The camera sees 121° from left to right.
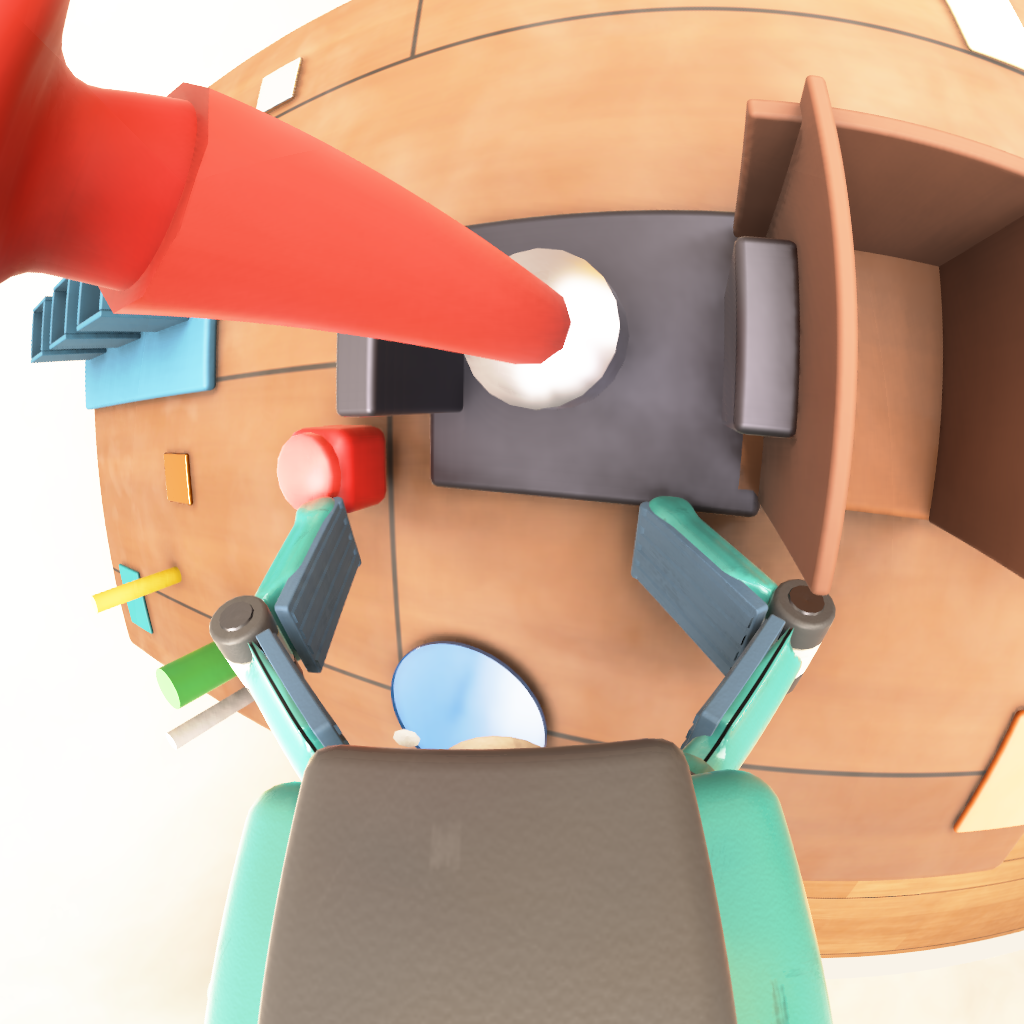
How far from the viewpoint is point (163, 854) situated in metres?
0.426

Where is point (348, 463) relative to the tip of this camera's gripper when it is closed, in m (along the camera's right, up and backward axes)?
(-0.047, 0.018, 0.002)

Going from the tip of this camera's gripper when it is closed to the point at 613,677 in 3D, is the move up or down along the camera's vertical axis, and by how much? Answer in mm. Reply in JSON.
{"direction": "down", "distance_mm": 51}

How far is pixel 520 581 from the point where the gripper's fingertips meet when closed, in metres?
0.027

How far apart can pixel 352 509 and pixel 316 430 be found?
2.6cm

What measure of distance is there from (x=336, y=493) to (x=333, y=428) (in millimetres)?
20

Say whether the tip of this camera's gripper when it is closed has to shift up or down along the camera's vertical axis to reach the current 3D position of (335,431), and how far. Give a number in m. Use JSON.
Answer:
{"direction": "up", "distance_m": 0.027}

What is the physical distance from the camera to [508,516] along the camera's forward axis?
0.502 feet

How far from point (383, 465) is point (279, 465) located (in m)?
0.033

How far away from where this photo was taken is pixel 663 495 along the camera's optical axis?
126 millimetres

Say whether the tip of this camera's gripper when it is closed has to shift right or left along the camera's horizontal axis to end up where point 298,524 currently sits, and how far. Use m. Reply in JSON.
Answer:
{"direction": "left", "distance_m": 0.057}

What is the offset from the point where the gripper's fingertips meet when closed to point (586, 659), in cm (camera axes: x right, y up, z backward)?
(2.5, -4.5, -1.7)

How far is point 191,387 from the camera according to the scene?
19.4 centimetres

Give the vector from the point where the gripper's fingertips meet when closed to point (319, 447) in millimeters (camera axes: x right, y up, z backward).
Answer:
(-53, 22, 9)

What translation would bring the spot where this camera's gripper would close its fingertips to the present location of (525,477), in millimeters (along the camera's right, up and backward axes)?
(4, 14, -3)

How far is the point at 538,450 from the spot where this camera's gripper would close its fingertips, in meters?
0.023

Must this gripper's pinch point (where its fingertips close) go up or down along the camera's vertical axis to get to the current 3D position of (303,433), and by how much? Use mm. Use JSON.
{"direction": "up", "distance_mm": 26}

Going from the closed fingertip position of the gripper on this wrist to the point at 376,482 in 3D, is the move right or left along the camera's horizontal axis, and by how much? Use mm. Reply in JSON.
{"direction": "left", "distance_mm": 42}

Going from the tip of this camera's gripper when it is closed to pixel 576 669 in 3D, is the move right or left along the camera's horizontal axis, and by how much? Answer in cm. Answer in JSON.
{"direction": "right", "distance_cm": 2.2}

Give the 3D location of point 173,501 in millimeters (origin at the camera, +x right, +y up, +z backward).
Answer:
(-189, 6, -225)
